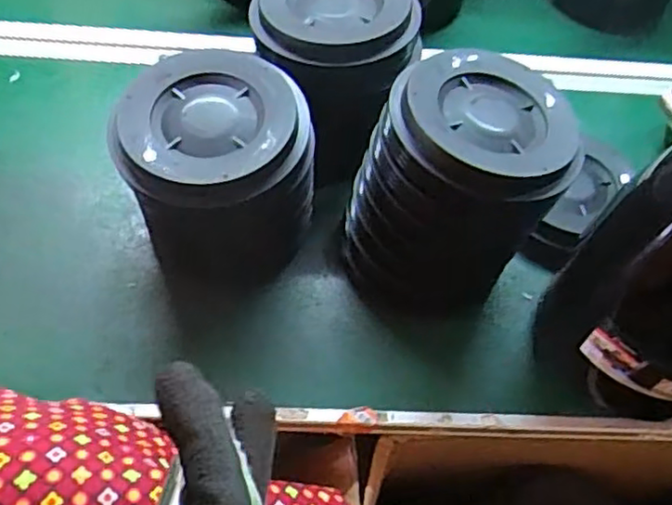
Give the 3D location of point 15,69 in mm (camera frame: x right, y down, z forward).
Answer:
(-285, -163, 581)

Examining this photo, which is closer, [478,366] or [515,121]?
[515,121]

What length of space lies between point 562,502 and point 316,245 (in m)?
0.282

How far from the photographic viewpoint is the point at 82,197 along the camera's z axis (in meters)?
0.510

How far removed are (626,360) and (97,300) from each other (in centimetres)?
34.9

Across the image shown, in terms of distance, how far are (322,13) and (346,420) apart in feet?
0.939

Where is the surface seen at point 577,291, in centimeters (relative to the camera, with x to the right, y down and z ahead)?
(15.8, 2.5, 42.8)

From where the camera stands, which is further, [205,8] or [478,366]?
[205,8]

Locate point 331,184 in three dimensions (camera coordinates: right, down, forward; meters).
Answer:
(-0.003, -0.055, 0.529)

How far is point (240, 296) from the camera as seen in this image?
18.70 inches

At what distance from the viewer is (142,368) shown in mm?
436

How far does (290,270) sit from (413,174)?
13.1 cm

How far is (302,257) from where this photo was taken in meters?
0.492

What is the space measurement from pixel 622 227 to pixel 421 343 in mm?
153

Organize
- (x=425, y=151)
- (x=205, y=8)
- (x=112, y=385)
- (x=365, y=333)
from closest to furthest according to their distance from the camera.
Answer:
(x=425, y=151), (x=112, y=385), (x=365, y=333), (x=205, y=8)

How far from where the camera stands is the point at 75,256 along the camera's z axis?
0.480 metres

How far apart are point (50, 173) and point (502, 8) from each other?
1.557 ft

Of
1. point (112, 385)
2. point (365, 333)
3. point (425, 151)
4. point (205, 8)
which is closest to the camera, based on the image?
point (425, 151)

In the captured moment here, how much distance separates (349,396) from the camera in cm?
43.8

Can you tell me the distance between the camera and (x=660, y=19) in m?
0.746

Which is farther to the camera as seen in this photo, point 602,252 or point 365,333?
point 365,333

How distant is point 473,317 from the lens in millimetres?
475

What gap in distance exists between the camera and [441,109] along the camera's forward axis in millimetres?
398
